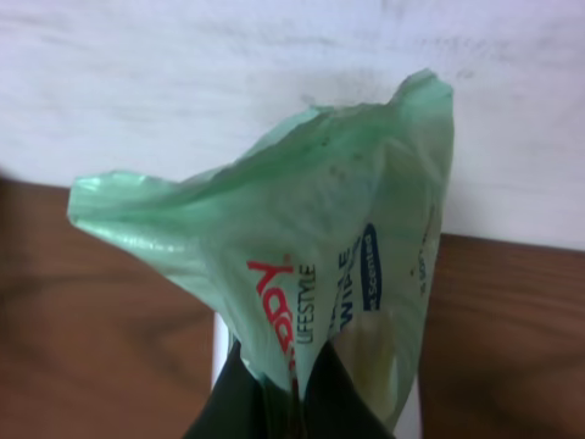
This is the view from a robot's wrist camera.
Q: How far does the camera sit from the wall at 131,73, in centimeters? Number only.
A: 20.1
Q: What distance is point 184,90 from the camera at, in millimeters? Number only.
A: 206
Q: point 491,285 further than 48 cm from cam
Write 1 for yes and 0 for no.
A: 0
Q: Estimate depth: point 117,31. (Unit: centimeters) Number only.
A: 18.2
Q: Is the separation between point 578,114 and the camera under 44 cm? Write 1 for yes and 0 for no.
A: 1
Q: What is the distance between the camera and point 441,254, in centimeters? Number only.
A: 27.8
